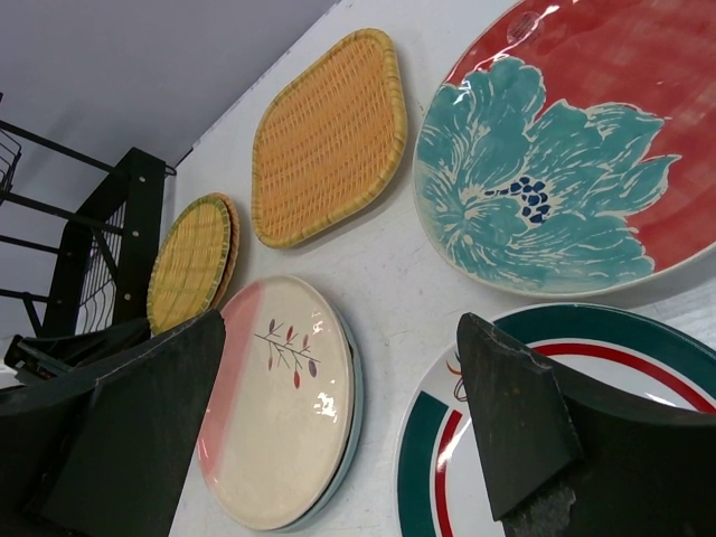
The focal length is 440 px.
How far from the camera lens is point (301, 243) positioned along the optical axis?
436 millimetres

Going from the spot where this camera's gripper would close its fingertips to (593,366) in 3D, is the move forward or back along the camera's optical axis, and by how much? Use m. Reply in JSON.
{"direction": "forward", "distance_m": 0.077}

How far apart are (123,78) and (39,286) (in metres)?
0.514

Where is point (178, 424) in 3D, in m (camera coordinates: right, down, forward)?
(-0.047, 0.039, 0.113)

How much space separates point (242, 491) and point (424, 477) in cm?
18.2

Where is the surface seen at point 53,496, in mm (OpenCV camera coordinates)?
(-48, 35, 68)

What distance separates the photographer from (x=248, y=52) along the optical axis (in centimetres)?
58.4

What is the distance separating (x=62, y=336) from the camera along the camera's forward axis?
28.70 inches

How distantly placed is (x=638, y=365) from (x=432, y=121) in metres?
0.214

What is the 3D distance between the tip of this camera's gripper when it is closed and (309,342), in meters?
0.216

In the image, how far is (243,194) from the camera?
1.763 feet

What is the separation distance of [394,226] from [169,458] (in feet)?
0.910

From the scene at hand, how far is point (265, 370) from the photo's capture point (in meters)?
0.388

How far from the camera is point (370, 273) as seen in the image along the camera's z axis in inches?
14.33

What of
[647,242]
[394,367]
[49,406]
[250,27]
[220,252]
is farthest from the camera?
[250,27]

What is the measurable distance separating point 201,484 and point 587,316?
1.312ft

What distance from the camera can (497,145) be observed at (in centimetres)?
30.3

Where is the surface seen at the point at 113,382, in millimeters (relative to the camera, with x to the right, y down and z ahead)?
(-48, 21, 86)

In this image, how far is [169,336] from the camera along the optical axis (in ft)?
0.379

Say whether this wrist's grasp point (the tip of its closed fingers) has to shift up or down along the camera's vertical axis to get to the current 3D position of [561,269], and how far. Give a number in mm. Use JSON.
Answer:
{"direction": "up", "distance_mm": 20}

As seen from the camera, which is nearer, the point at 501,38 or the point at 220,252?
the point at 501,38

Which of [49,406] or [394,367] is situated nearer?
[49,406]

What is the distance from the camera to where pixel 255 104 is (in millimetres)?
584

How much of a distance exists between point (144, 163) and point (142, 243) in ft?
0.470

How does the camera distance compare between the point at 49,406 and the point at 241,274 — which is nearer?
the point at 49,406

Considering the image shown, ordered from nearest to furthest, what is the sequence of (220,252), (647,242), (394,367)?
(647,242), (394,367), (220,252)

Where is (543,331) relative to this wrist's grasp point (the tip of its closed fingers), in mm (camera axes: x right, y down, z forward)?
(109, 15, 92)
